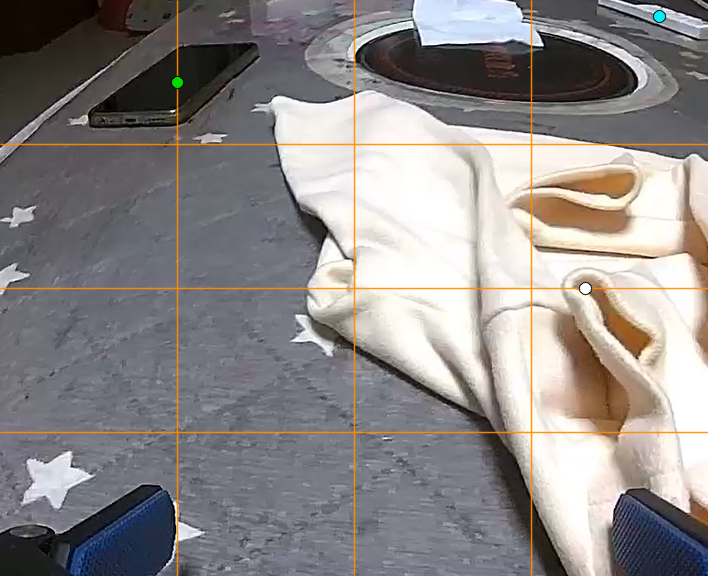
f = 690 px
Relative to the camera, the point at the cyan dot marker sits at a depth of 0.687 metres.
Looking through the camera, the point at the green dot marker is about 0.486 metres away.
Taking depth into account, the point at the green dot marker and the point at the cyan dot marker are 0.545 metres apart.
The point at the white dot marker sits 0.187 metres from the camera.
